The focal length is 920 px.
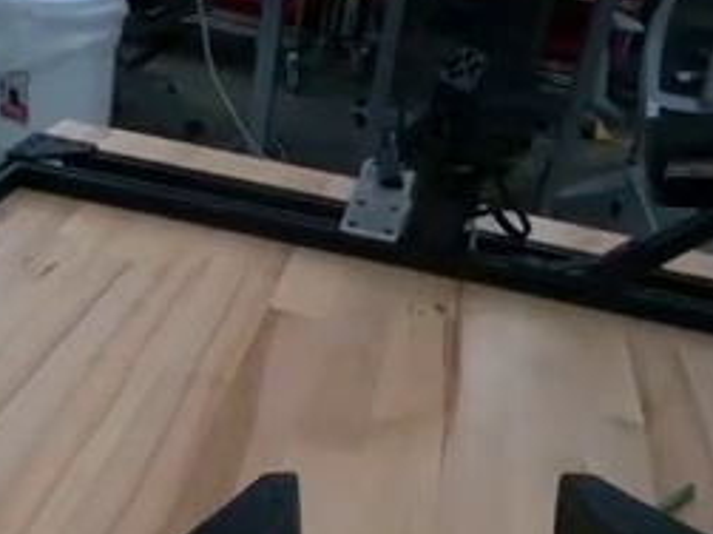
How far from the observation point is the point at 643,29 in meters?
3.164

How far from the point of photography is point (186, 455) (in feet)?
1.723

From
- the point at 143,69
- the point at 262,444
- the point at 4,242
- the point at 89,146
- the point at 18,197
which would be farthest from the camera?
the point at 143,69

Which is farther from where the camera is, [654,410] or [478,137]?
[478,137]

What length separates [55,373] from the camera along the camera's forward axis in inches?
22.63

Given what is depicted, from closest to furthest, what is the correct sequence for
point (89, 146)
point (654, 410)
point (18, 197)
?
point (654, 410) → point (18, 197) → point (89, 146)

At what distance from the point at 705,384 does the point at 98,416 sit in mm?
452

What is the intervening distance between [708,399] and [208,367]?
37.2 cm

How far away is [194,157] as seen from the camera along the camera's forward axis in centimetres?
92.4

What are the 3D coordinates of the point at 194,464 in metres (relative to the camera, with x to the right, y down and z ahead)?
(-0.093, 0.113, 0.519)

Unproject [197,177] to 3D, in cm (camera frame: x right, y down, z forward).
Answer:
(-14.8, -8.1, 86.8)

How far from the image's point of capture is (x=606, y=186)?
136.56 inches

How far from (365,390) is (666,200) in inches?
9.13

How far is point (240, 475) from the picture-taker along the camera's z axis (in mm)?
517

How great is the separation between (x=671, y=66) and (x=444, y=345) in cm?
278.7

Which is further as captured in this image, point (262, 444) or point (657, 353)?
point (657, 353)

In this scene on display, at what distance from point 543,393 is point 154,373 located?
271 mm

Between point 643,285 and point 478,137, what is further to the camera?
point 643,285

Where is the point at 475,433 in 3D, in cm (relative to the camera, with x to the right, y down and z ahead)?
(7.7, 10.8, 59.2)

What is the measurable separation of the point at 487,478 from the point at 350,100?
3376 millimetres

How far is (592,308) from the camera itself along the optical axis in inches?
31.05

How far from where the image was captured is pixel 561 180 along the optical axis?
348.5cm

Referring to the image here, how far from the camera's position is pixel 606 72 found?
3346 millimetres
